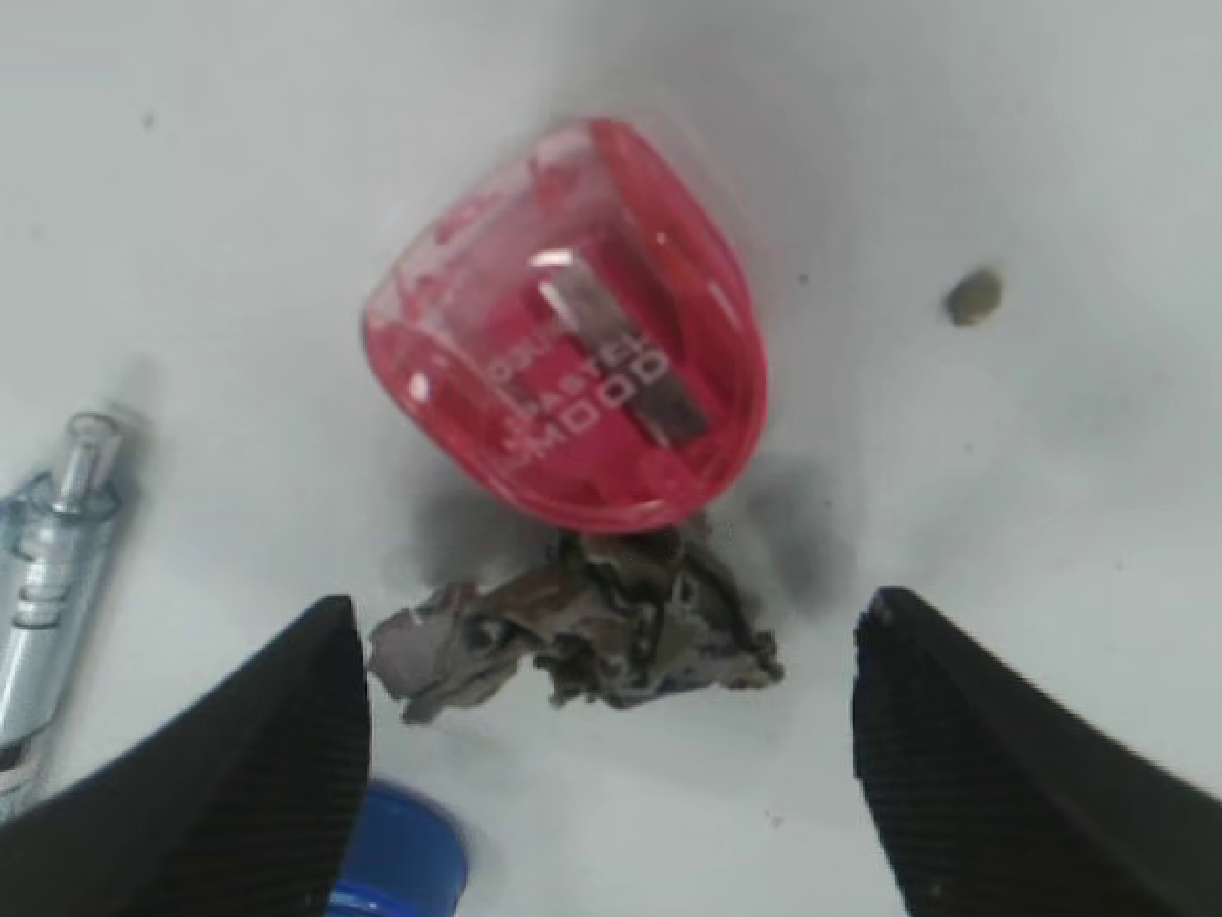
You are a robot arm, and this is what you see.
Estimate the pink pencil sharpener's real width, not how big it looks in the image.
a. 53 mm b. 76 mm c. 37 mm d. 25 mm
c

